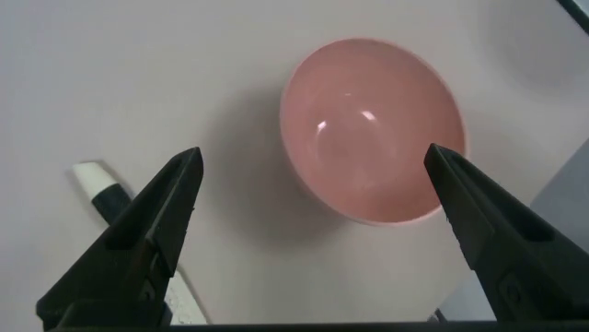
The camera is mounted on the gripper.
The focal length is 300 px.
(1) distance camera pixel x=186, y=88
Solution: 27.9 centimeters
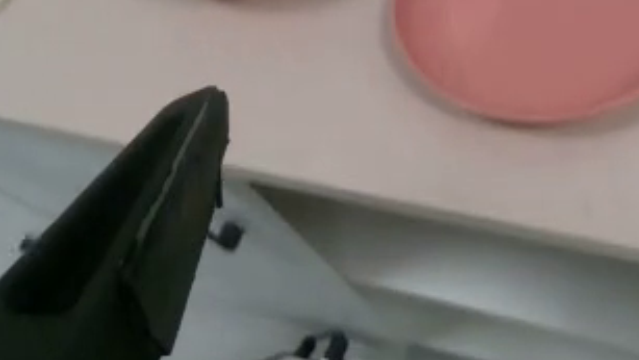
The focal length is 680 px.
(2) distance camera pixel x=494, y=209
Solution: 35.5 centimeters
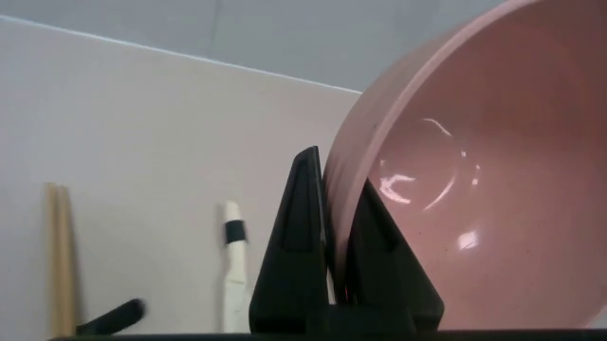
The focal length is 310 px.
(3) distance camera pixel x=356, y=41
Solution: 59.7 centimeters
